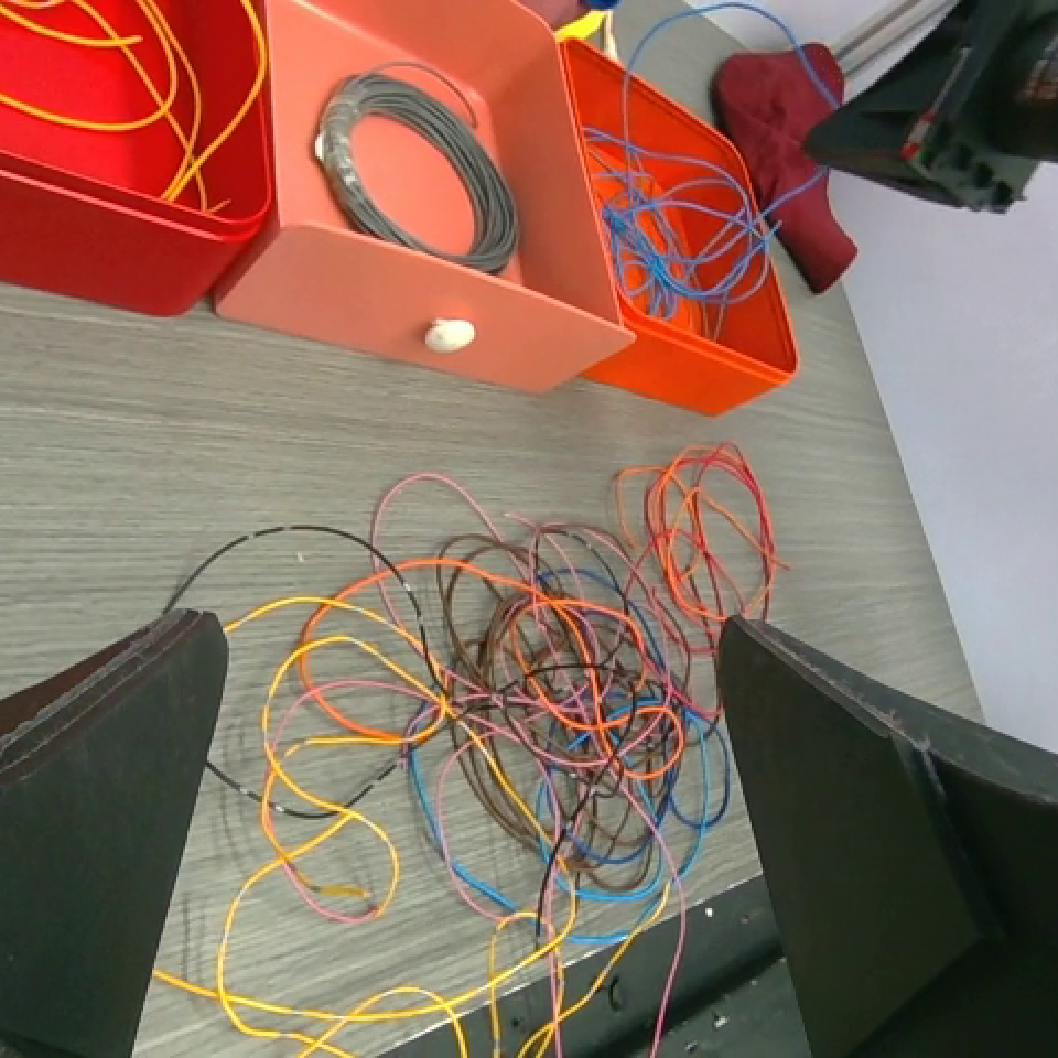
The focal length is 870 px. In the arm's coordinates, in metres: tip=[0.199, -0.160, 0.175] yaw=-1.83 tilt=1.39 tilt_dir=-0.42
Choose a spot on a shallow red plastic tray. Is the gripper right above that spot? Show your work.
Shallow red plastic tray: at (25, 199)
Where the gripper would land: (126, 775)
Offset right in the picture ≈ -0.073 m
Offset up in the picture ≈ 0.148 m
Picture right, in the arm's axes = (cos(yaw), sin(yaw)) = (cos(-1.83), sin(-1.83)) = (-0.256, -0.967)
Picture up, in the arm's axes = (-sin(yaw), cos(yaw)) = (0.967, -0.256)
Move = offset right × picture right + offset up × picture up = -0.073 × (-0.256, -0.967) + 0.148 × (0.967, -0.256) = (0.162, 0.033) m
New position = tip + move = (0.199, -0.160) + (0.162, 0.033) = (0.361, -0.127) m
Length of the move = √(0.162² + 0.033²) = 0.165 m
Lined up (within 0.02 m)? 0.165 ≥ 0.02, so no
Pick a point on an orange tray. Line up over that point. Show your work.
Orange tray: at (695, 362)
Where the gripper would land: (126, 775)
Offset right in the picture ≈ 0.255 m
Offset up in the picture ≈ 0.248 m
Picture right, in the arm's axes = (cos(yaw), sin(yaw)) = (cos(-1.83), sin(-1.83)) = (-0.256, -0.967)
Picture up, in the arm's axes = (-sin(yaw), cos(yaw)) = (0.967, -0.256)
Move = offset right × picture right + offset up × picture up = 0.255 × (-0.256, -0.967) + 0.248 × (0.967, -0.256) = (0.175, -0.310) m
New position = tip + move = (0.199, -0.160) + (0.175, -0.310) = (0.374, -0.470) m
Length of the move = √(0.175² + (-0.310)²) = 0.356 m
Lined up already (within 0.02 m)? 0.356 ≥ 0.02, so no
